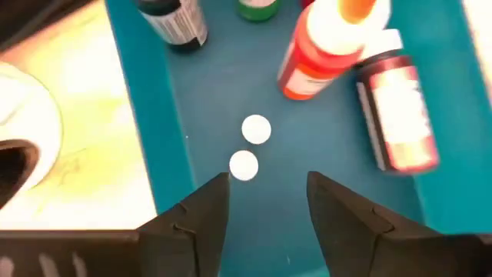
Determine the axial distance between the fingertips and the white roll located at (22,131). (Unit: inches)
3 in
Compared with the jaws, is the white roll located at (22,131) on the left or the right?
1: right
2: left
2: left
